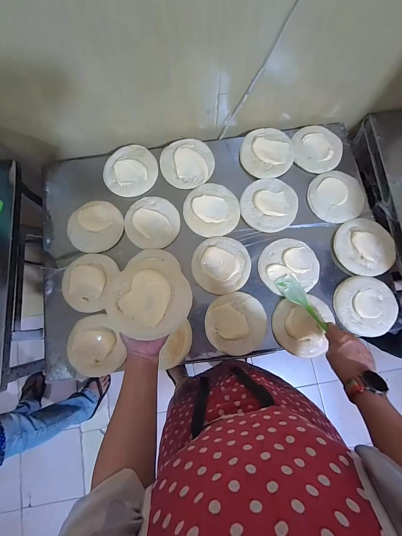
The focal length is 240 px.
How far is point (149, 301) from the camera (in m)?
0.402
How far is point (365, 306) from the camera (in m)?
0.598
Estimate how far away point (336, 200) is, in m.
0.658
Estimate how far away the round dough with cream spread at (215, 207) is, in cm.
66.1
